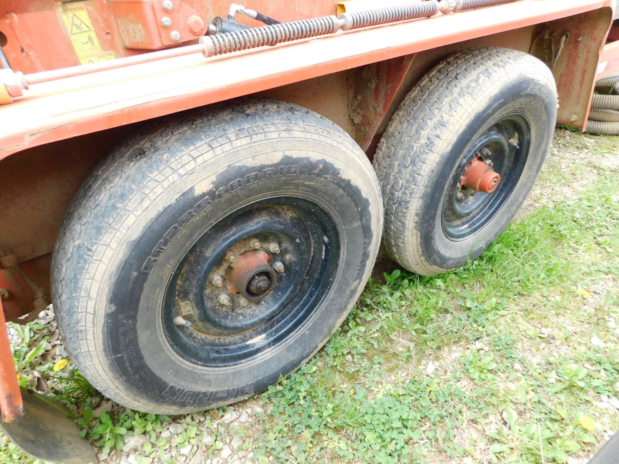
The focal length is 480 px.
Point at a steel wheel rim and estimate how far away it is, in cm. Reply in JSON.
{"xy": [267, 307], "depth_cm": 119.0}
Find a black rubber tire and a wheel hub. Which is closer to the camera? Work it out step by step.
Black rubber tire: at (166, 200), depth ≈ 83.7 cm
Wheel hub: at (250, 275), depth ≈ 106.3 cm
Comparison: 83.7 < 106.3
Closer to the camera: black rubber tire
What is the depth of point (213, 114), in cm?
90.0
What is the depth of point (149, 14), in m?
0.919
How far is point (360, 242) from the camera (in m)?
1.147
